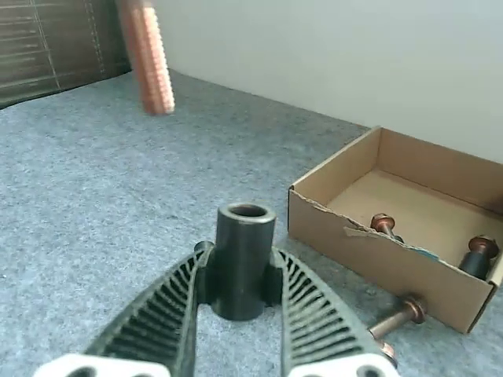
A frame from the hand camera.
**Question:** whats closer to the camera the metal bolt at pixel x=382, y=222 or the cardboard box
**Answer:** Weighing the metal bolt at pixel x=382, y=222 against the cardboard box for camera distance, the nearer is the metal bolt.

